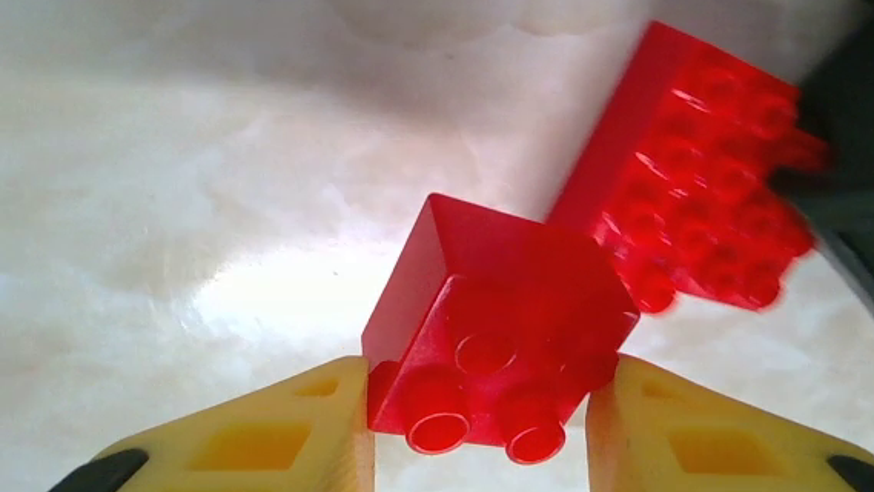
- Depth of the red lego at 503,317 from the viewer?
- Depth: 8.0 centimeters.
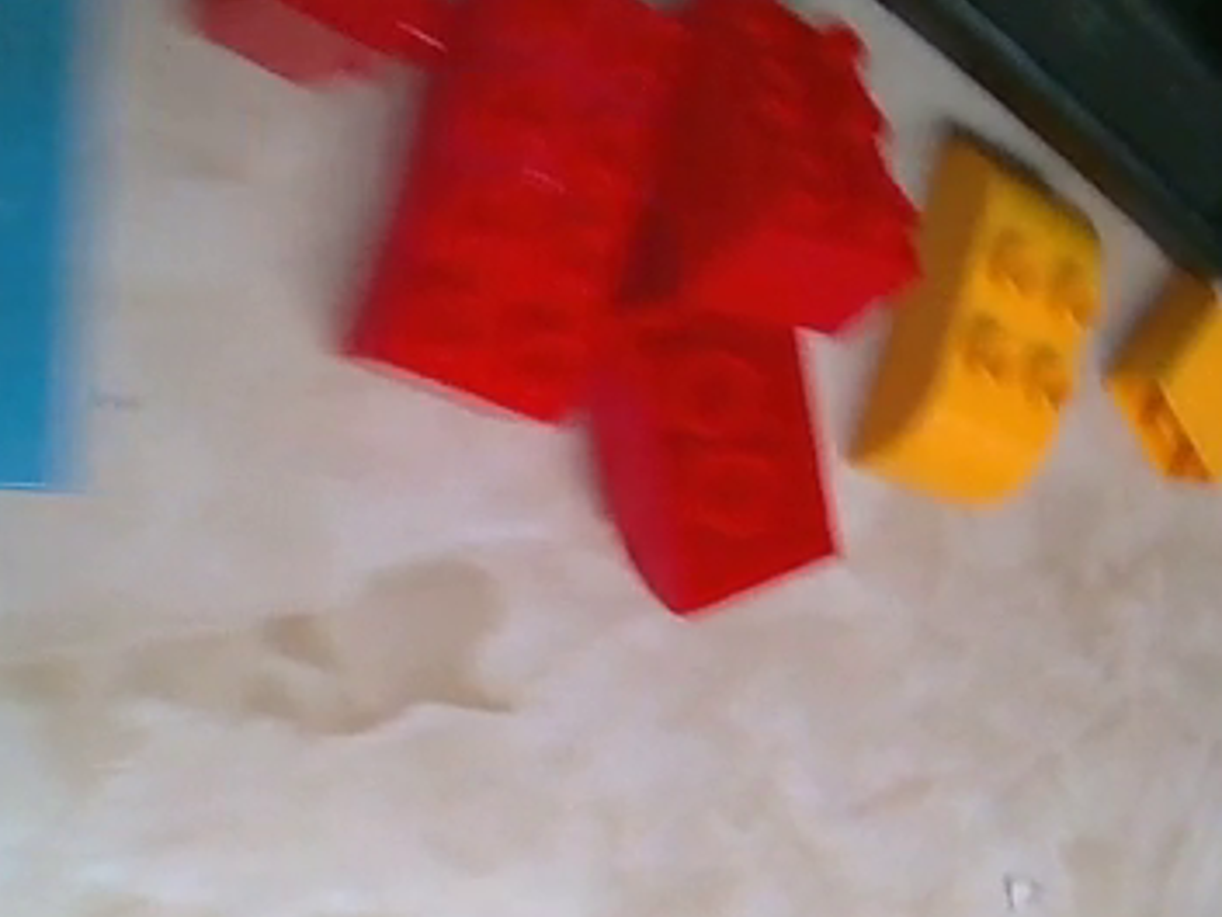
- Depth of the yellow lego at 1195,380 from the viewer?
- Depth: 27.7 centimeters.
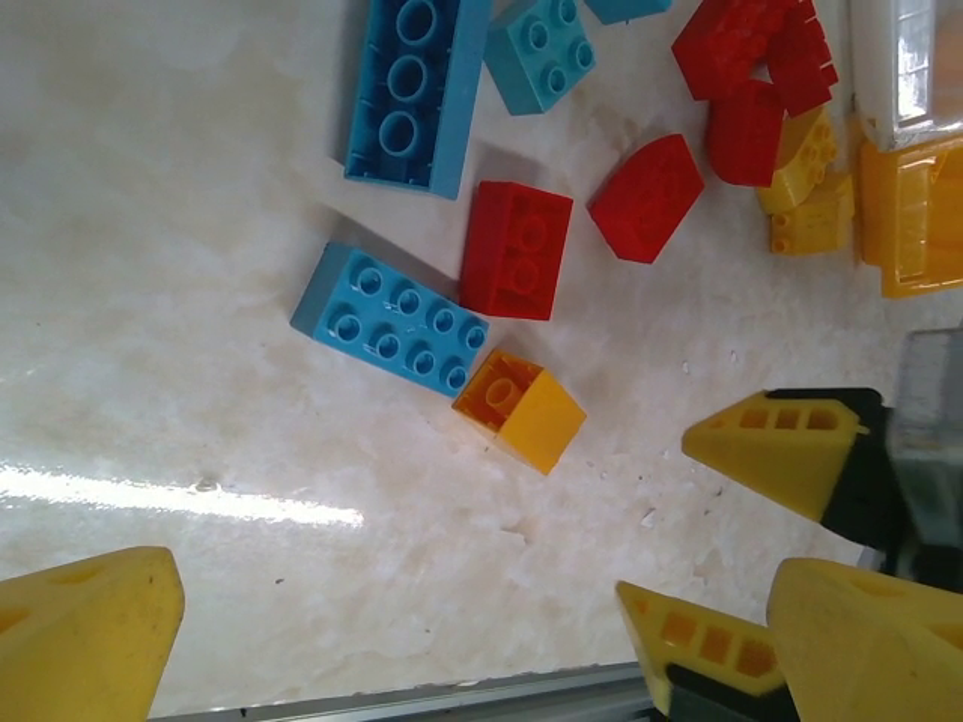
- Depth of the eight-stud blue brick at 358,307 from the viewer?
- Depth: 19.0 centimeters.
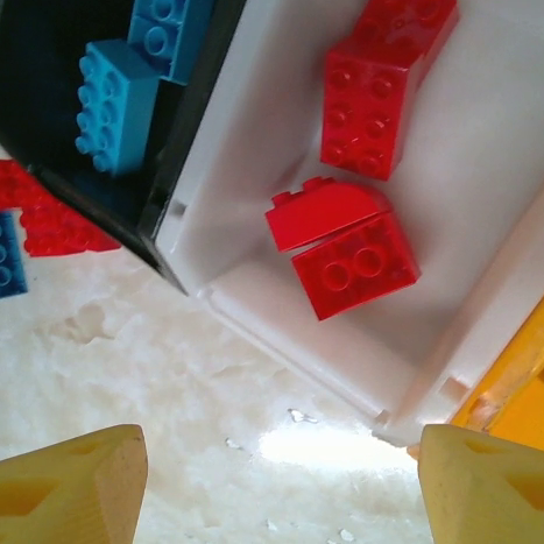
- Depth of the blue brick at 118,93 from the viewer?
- Depth: 22.2 centimeters.
